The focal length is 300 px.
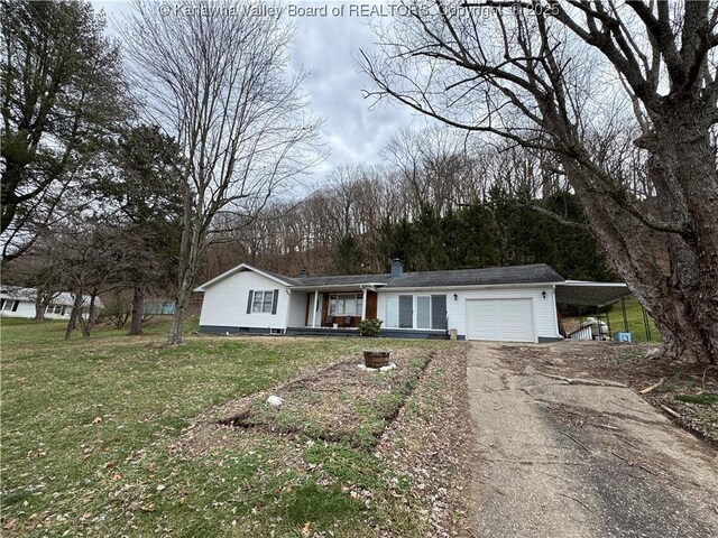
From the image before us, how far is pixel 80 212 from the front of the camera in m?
12.3

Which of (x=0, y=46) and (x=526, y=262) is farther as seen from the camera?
(x=526, y=262)

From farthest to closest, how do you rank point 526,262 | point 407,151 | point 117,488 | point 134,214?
point 407,151 > point 526,262 > point 134,214 > point 117,488

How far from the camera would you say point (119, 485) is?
8.41 ft

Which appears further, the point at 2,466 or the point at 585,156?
the point at 585,156

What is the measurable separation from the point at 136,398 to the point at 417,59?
7.59 m

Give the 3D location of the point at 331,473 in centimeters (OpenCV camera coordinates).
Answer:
(-24, 176, 262)

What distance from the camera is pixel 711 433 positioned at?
11.8ft

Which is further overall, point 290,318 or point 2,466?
point 290,318

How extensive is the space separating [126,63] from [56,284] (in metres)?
10.2

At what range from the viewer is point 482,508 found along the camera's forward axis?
7.95ft

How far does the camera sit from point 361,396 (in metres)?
4.51

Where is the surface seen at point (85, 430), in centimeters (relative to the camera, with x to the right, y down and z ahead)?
(-317, 188, 353)

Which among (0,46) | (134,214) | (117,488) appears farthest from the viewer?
(134,214)

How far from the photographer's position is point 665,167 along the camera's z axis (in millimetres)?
5508

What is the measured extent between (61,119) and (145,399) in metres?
10.3

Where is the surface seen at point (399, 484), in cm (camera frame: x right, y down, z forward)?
(34, 182, 256)

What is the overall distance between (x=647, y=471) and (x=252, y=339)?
472 inches

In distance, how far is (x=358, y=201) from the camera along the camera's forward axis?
28016 mm

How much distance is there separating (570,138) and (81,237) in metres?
15.9

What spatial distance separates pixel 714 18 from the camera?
5.03m

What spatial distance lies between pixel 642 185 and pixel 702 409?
8264 mm

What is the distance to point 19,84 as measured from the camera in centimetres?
862
